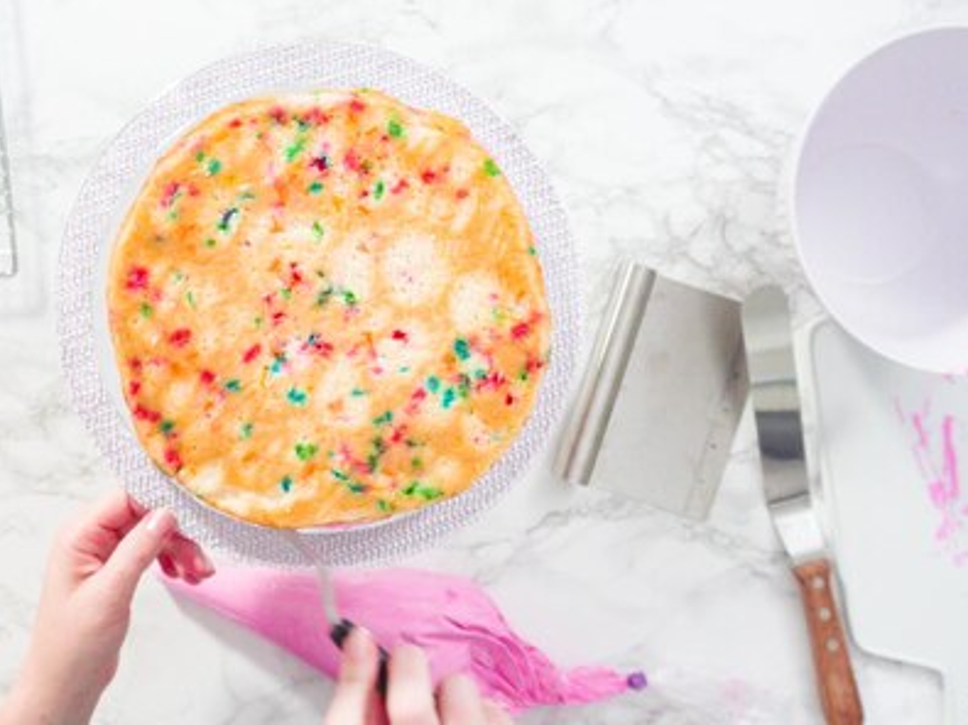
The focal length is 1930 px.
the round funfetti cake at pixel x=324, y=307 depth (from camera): 88.5 cm
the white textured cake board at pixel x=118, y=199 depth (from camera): 92.1 cm
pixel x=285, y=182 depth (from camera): 88.7 cm
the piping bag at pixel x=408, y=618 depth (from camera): 101.4 cm
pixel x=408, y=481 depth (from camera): 88.3 cm
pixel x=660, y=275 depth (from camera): 102.6 cm
